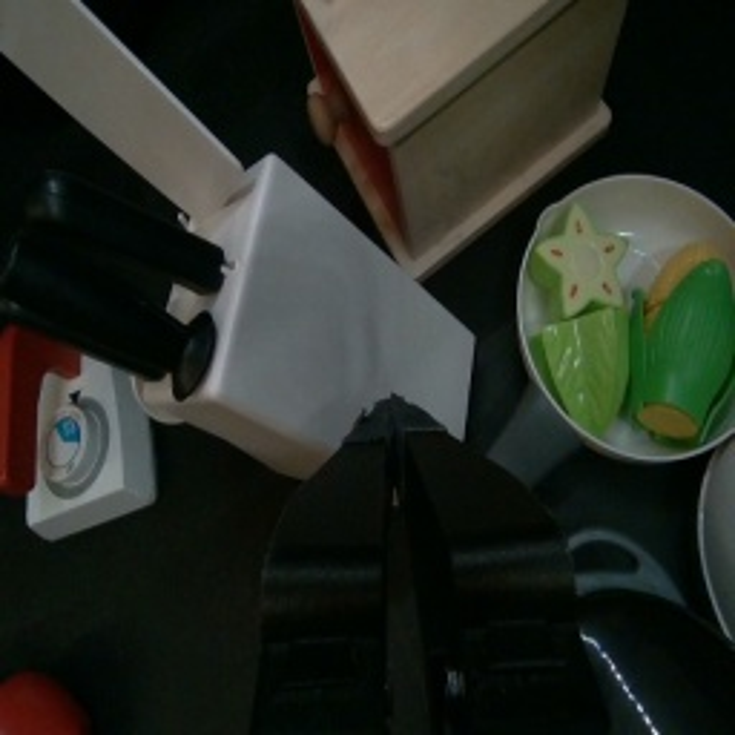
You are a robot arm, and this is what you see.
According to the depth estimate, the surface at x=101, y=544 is 28.8 cm from the camera.
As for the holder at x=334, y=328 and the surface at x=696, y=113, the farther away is the surface at x=696, y=113.
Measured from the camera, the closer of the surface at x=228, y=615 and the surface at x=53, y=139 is the surface at x=228, y=615.
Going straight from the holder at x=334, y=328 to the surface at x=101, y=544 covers 21.7 cm.
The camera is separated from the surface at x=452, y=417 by 22.9 cm.
